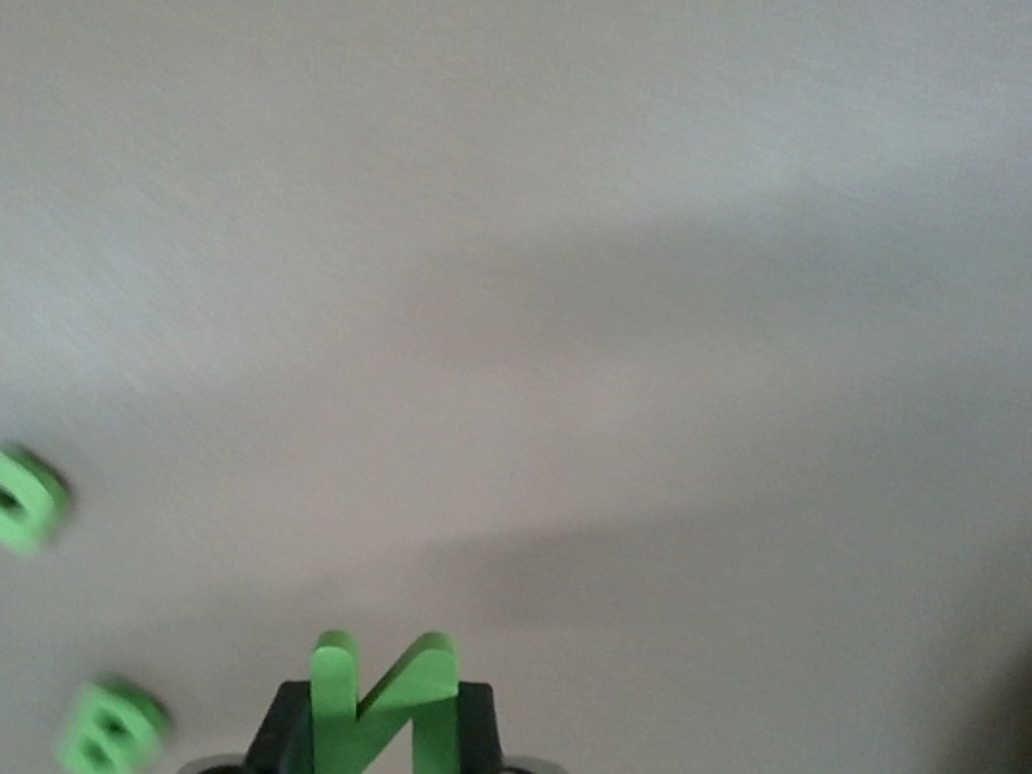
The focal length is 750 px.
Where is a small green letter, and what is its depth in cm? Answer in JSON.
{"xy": [353, 730], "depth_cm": 14.9}
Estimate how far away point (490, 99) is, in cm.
19.6
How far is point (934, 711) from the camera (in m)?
0.234
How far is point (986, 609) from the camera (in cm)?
22.6
